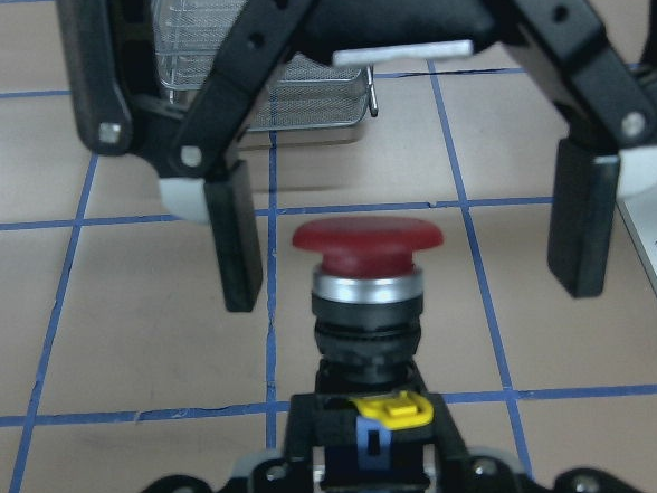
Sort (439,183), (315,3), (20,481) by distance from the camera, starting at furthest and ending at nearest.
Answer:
(439,183) → (20,481) → (315,3)

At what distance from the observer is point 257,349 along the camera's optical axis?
1.807 feet

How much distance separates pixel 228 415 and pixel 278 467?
42.7 cm

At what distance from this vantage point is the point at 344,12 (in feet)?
0.362

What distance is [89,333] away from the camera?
1.842 feet

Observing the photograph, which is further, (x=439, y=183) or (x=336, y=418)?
(x=439, y=183)

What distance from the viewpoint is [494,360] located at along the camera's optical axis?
0.542 m

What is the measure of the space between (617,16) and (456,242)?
1.740 ft

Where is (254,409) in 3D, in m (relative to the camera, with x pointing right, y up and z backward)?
(-0.074, -0.163, -0.518)

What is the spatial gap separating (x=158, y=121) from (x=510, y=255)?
54.7cm

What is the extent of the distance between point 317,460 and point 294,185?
55.4 centimetres

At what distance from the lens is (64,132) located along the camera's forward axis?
71.7cm

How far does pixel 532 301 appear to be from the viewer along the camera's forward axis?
0.577m

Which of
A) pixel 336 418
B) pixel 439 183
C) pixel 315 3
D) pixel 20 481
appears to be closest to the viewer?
pixel 315 3

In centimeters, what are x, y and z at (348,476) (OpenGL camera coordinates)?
(0.5, -5.7, -12.8)

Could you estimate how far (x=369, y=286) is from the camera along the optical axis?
0.410ft

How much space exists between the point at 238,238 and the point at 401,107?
641mm

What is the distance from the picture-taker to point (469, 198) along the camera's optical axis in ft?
2.141

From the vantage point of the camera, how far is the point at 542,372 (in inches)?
21.09

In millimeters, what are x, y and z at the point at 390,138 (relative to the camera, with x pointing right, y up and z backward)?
(85, 148, -707)

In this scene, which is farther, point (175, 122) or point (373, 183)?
point (373, 183)

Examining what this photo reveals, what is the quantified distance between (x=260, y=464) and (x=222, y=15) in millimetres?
844
